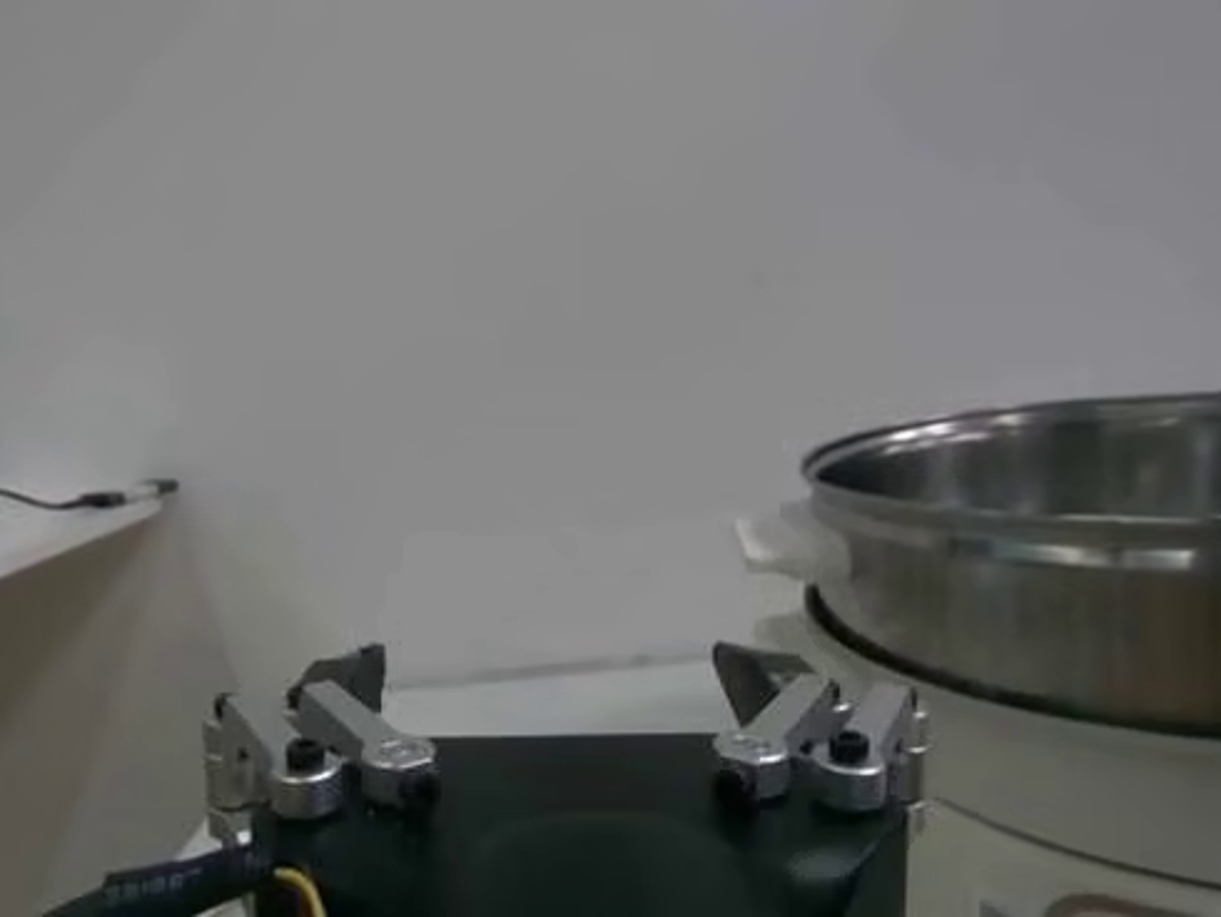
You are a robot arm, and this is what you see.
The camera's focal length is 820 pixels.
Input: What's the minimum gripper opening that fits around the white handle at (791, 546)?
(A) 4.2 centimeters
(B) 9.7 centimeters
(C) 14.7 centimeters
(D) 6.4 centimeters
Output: A
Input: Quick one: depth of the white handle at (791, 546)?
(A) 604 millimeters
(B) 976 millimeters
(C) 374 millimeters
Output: C
